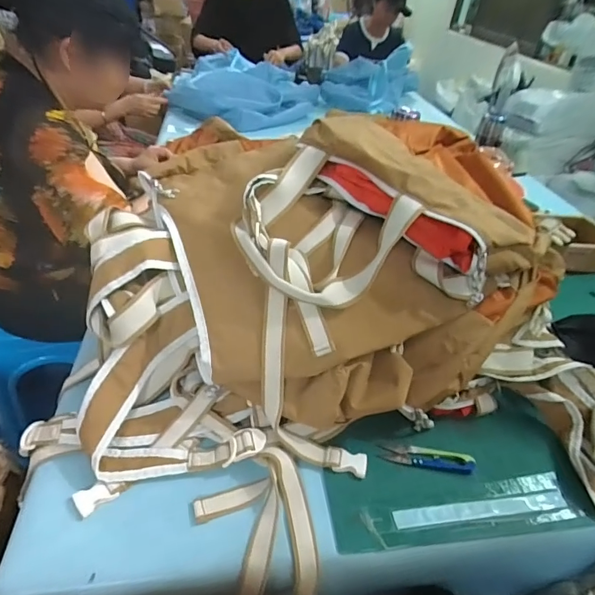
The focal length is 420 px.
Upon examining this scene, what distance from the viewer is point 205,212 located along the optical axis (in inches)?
21.43

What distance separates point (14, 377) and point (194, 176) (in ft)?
2.605

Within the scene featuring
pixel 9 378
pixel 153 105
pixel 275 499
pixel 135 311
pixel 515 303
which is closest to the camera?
pixel 275 499

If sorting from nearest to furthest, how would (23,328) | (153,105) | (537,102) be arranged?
(23,328) < (153,105) < (537,102)

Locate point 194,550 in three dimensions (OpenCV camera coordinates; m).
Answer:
(-0.106, 0.261, 0.432)

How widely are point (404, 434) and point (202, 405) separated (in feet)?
0.881

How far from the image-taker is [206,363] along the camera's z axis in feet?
1.583

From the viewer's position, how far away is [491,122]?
104.8 centimetres

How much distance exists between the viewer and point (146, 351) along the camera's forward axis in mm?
523

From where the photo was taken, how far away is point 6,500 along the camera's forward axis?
503 mm

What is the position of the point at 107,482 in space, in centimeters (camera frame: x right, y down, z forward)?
(-21.0, 20.5, 46.4)

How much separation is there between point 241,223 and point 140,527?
0.350m

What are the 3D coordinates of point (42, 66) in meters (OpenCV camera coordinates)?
(-0.464, -0.420, 0.762)

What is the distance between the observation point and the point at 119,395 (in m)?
0.507

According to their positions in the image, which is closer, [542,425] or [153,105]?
[542,425]

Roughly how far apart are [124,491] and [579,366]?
1.964ft

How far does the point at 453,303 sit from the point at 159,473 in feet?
1.308

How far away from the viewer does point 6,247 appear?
80.6 centimetres

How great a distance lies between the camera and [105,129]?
165.5 cm

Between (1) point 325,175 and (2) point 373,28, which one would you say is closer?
(1) point 325,175

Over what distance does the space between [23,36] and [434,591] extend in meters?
1.137

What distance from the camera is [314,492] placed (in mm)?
487

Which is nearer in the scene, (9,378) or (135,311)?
(135,311)
